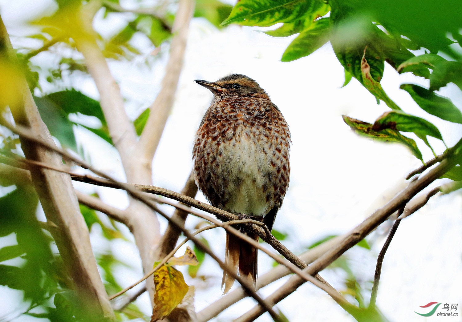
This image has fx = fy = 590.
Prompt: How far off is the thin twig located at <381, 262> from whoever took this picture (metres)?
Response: About 0.49m from the camera.

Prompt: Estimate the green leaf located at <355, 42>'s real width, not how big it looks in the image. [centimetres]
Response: I'd say 4cm.

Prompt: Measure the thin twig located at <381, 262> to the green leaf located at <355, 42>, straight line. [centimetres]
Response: It comes to 18cm.

